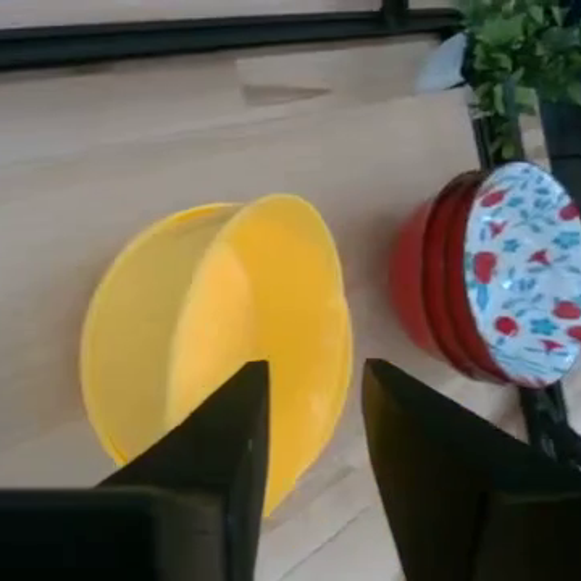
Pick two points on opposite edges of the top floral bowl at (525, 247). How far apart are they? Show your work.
Real span: about 12.0 cm
Opposite edges: (519, 162), (538, 387)
Span in the image = sqrt((538 - 519)^2 + (387 - 162)^2) = 226 px
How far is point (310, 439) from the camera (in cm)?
21.9
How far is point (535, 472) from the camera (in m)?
0.061
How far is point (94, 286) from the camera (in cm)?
22.1
